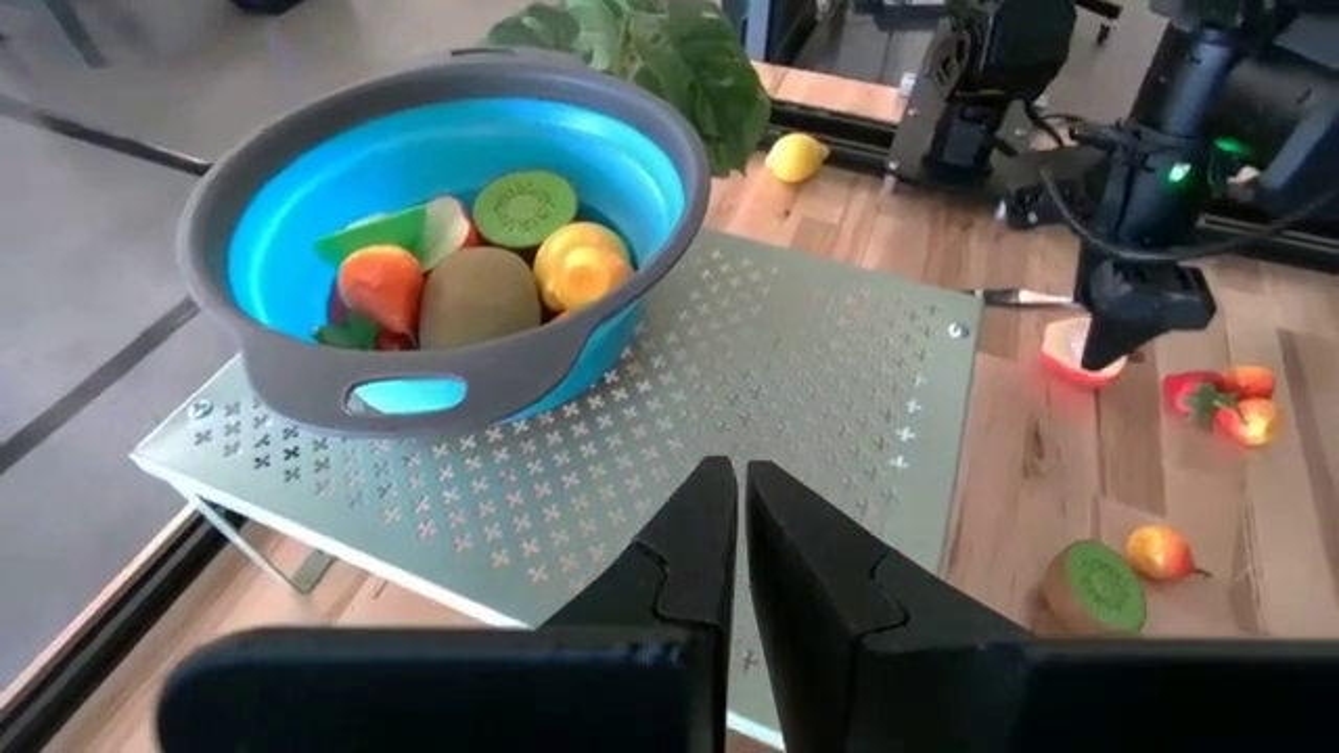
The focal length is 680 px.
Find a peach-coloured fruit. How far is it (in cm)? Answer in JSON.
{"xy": [379, 270], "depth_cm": 26.2}
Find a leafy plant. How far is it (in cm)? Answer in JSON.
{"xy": [662, 42], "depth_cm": 38.4}
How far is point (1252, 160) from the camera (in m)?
0.332
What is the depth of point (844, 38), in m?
2.473
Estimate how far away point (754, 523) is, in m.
0.092
